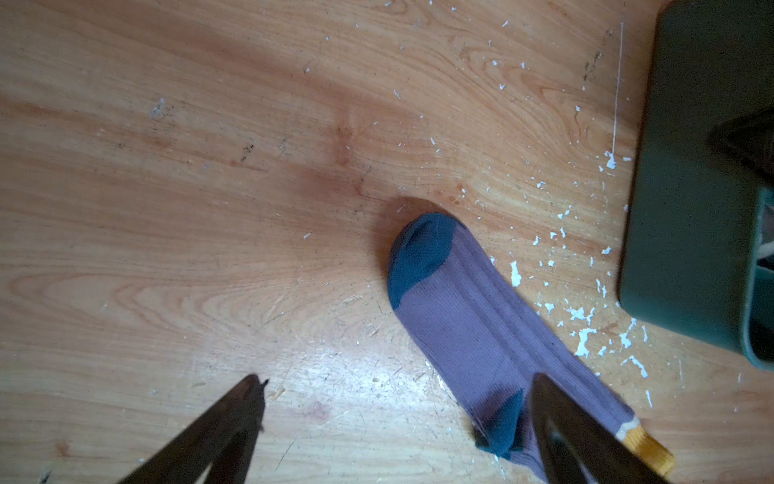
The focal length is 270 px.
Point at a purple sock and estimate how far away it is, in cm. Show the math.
Pixel: (482, 336)
Edges: (452, 392), (536, 315)
Apparent size = sqrt((536 - 452)**2 + (392 - 315)**2) = 114 px
Real size ~ 8.6 cm
Depth = focal length * real size / apparent size = 270 * 8.6 / 114 = 20.4 cm
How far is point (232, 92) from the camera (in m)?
0.16
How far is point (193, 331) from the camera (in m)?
0.16
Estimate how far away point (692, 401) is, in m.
0.29
